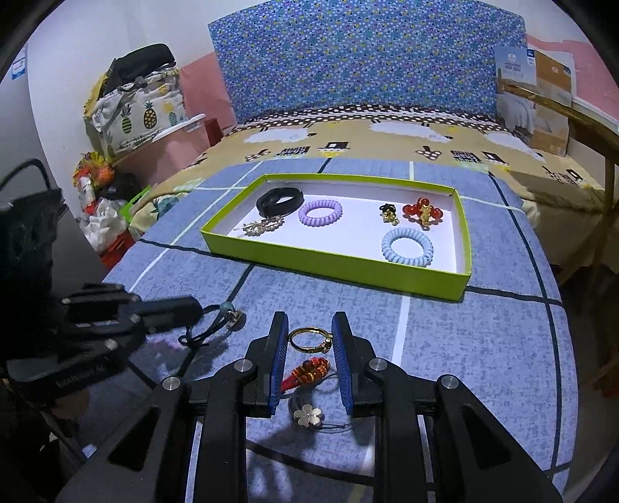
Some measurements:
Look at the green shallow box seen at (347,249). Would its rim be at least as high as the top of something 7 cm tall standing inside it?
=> no
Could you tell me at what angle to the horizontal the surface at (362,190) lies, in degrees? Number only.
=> 76
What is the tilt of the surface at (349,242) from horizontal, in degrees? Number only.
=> 1
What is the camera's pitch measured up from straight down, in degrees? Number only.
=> 49
